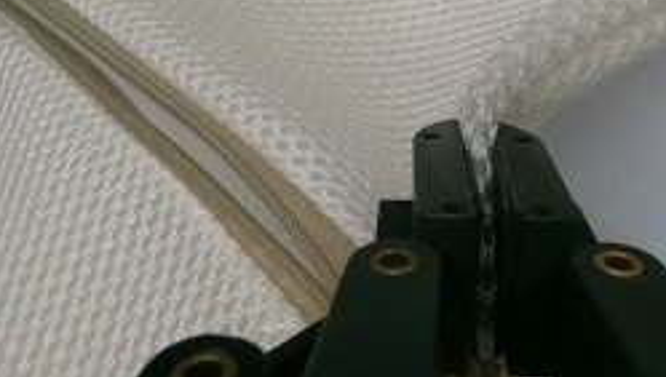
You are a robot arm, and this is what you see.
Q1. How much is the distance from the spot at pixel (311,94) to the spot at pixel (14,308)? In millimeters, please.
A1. Around 74 millimeters

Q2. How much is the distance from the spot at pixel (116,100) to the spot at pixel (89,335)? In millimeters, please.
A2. Around 56 millimeters

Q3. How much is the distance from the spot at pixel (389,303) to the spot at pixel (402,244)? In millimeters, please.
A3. Around 11 millimeters

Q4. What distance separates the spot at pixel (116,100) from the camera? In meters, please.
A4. Around 0.144 meters

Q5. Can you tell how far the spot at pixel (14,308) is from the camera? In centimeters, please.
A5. Around 12.6 centimeters

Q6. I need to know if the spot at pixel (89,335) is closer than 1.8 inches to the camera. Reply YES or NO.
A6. NO

